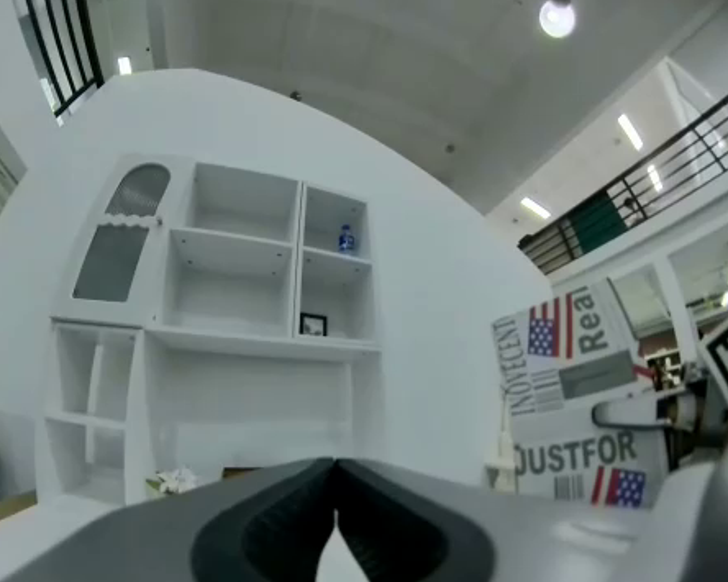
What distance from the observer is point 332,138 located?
5.493 feet

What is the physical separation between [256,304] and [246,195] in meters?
0.510

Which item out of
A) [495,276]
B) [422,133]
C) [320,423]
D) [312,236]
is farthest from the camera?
[422,133]

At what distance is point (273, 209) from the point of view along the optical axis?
1.140 m

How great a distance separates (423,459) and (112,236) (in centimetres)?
164.0

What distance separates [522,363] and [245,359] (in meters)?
0.939

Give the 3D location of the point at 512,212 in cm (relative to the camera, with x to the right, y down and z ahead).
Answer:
(294.4, -162.2, 469.5)

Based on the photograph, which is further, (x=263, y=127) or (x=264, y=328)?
(x=263, y=127)

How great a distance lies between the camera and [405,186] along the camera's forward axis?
1.825 m

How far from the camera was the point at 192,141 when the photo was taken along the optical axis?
45.50 inches

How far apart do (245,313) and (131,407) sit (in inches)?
22.46

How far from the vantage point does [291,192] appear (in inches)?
43.29

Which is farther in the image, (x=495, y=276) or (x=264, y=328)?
(x=495, y=276)

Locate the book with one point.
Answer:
(579, 394)

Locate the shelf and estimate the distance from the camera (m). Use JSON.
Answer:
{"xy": [233, 277], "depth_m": 1.004}

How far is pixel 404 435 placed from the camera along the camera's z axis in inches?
41.84

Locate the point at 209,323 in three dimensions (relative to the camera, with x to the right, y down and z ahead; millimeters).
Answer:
(-634, 119, 890)

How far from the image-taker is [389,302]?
4.307ft

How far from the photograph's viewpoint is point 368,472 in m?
0.083
